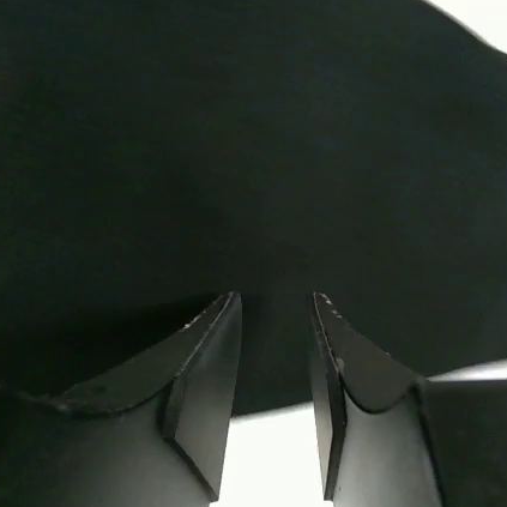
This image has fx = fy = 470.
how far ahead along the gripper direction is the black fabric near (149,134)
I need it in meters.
0.034 m
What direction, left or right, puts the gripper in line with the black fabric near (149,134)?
left
